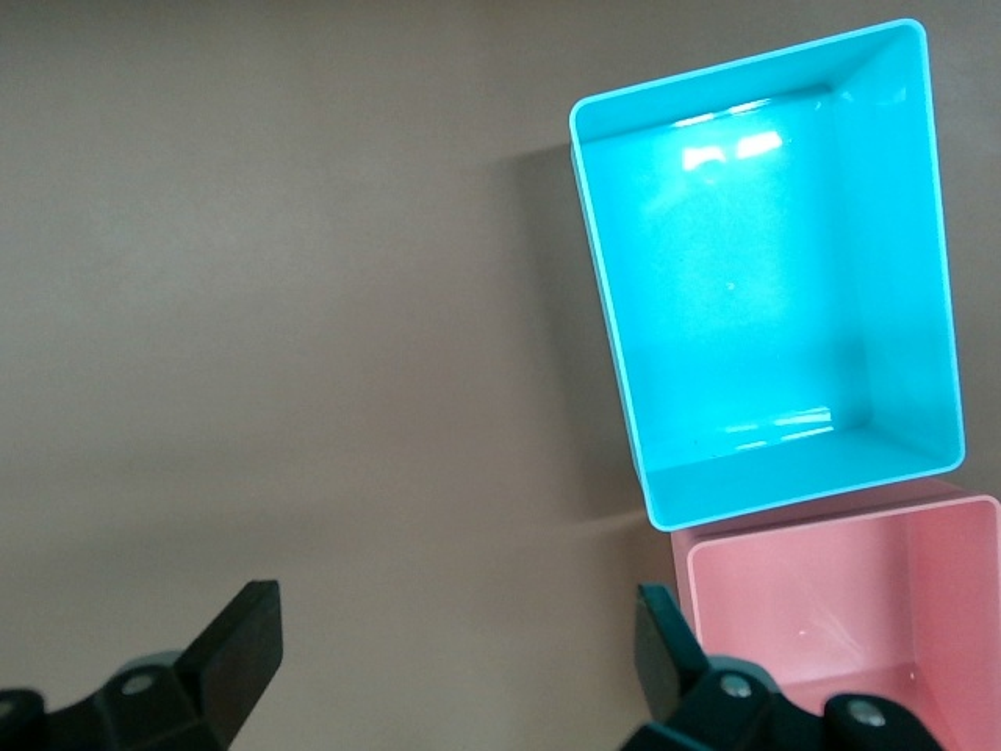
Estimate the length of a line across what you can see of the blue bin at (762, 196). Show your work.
Real size ~ 31.7 cm
Opposite edges: (741, 59), (829, 493)
Size in pixels = sqrt((829 - 741)**2 + (493 - 59)**2) = 443 px
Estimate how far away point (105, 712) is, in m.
0.100
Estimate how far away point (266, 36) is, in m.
0.489
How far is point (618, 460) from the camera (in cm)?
55.4
